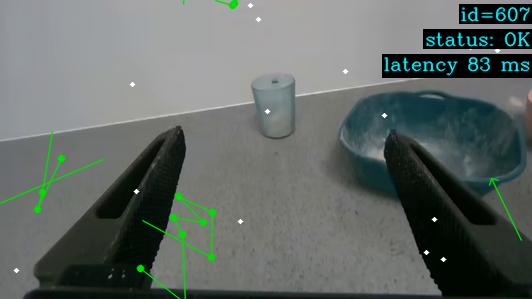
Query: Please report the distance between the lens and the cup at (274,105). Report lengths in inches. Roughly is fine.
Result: About 19 inches
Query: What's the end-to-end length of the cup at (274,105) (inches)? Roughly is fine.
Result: About 5 inches
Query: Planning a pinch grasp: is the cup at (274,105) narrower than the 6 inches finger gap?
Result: Yes
